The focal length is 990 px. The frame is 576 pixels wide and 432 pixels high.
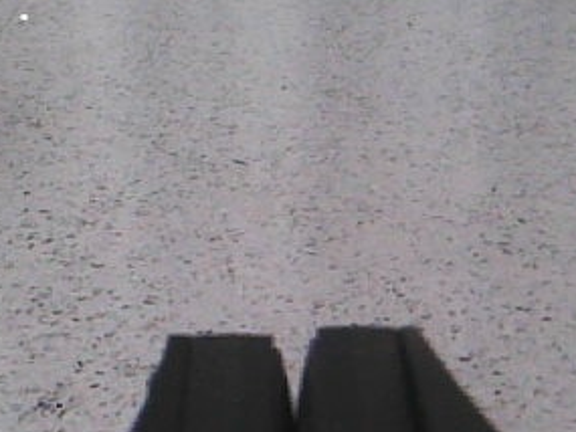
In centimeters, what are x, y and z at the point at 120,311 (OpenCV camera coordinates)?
(-4.7, 2.6, 27.8)

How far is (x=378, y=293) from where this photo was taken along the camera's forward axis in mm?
287

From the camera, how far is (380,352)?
104 millimetres

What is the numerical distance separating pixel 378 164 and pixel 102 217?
0.329 ft

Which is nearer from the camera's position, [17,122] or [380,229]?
[380,229]

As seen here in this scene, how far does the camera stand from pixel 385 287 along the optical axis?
29.0 cm

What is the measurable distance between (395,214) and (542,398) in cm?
9.2

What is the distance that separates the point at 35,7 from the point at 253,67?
0.142 metres

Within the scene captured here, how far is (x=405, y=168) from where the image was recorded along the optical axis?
353mm

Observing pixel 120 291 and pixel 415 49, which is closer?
pixel 120 291

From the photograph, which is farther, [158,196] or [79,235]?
[158,196]

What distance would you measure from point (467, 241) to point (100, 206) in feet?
0.393

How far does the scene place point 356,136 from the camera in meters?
0.375

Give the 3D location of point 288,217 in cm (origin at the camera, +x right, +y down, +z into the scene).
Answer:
(0.0, 0.0, 32.3)

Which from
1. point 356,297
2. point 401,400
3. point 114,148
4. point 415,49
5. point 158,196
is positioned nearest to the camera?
point 401,400

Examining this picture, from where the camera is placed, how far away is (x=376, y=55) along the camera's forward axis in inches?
17.72

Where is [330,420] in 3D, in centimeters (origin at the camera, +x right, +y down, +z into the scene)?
(0.4, 1.9, 9.2)

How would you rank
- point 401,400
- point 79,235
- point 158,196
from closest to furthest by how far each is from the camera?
point 401,400, point 79,235, point 158,196

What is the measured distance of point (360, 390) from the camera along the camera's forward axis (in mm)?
97

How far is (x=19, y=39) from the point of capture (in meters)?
0.465

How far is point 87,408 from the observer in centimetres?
24.5

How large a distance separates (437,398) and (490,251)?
219 mm
